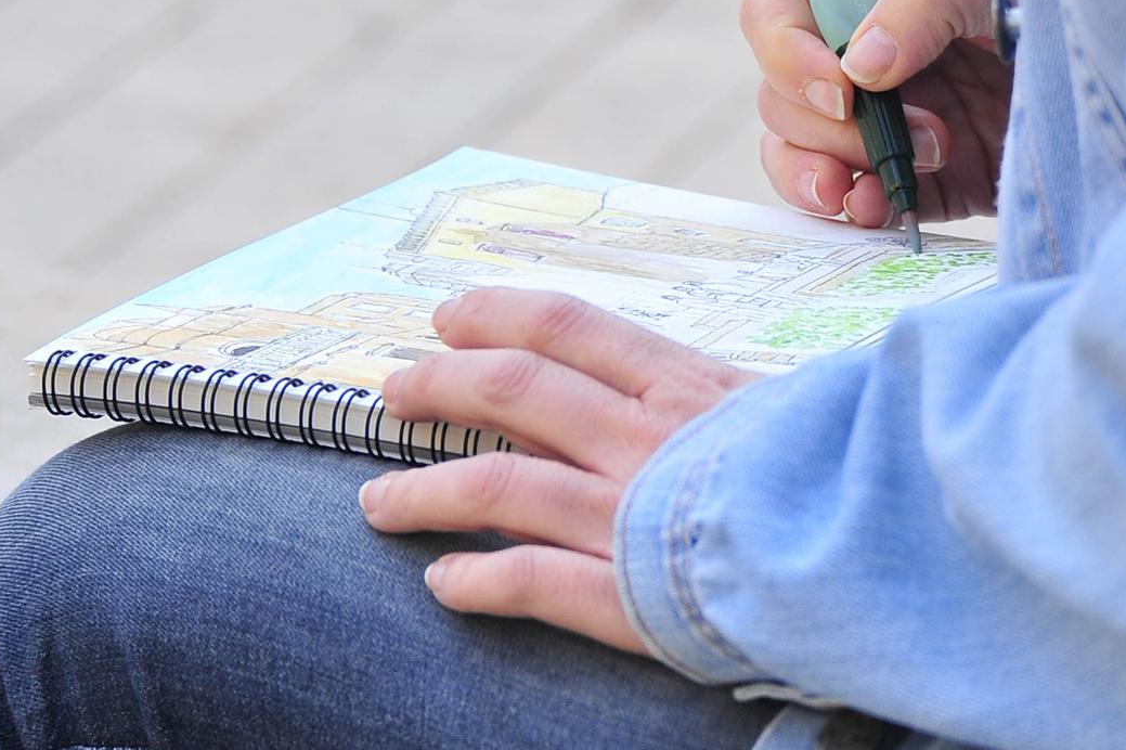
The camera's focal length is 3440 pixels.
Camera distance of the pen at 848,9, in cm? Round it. About 112 cm from the camera.
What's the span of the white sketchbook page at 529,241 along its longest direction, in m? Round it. Estimated 0.29 m.
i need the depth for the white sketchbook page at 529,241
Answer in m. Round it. Estimated at 1.07 m.
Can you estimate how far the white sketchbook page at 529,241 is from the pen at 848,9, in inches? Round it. It's about 5 in.
